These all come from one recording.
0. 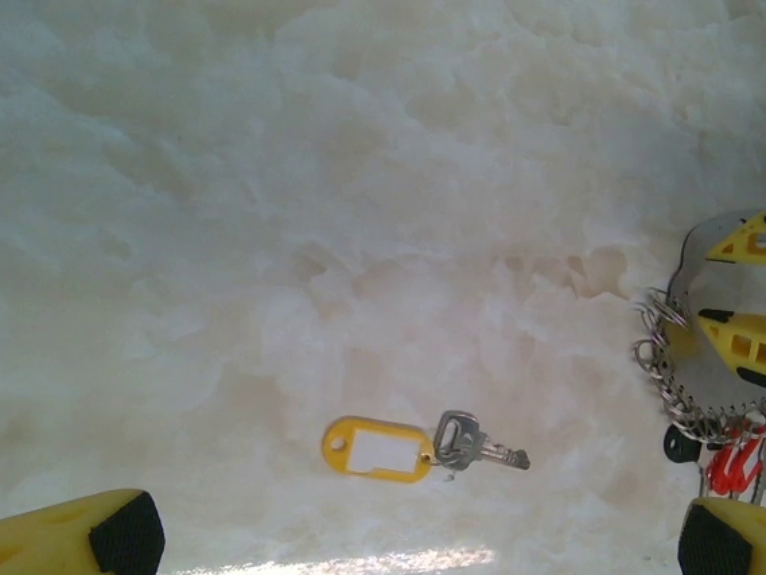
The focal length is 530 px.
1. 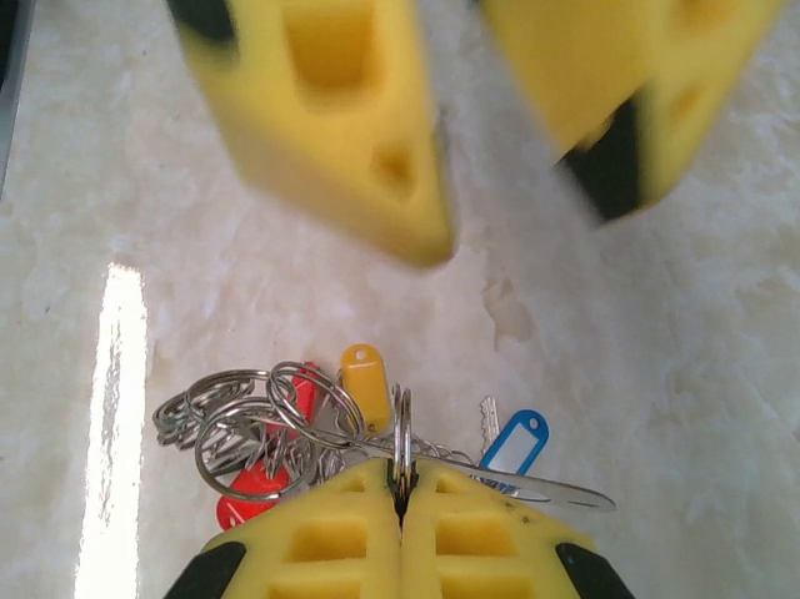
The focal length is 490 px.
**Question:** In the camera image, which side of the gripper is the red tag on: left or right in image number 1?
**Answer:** Left

